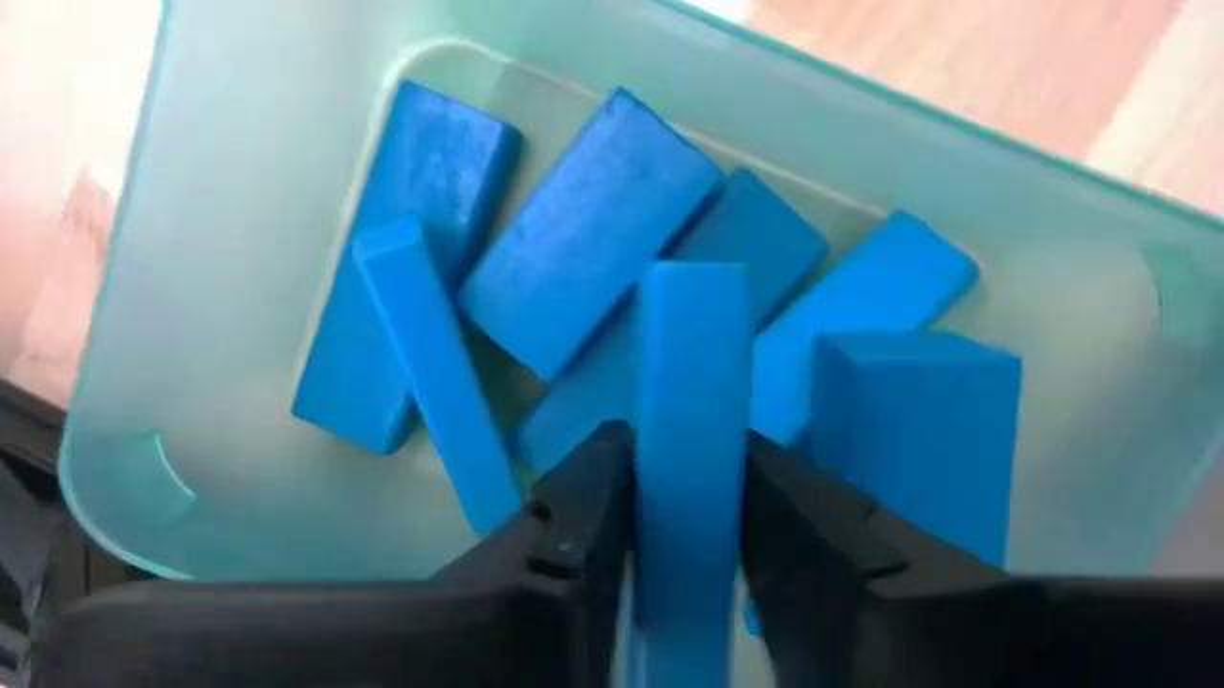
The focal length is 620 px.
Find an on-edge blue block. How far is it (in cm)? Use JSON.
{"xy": [402, 278], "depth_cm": 13.4}
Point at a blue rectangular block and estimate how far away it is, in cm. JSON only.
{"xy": [448, 150], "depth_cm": 14.8}
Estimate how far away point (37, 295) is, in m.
0.179
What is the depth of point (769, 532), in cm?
8.2
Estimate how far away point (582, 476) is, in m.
0.083
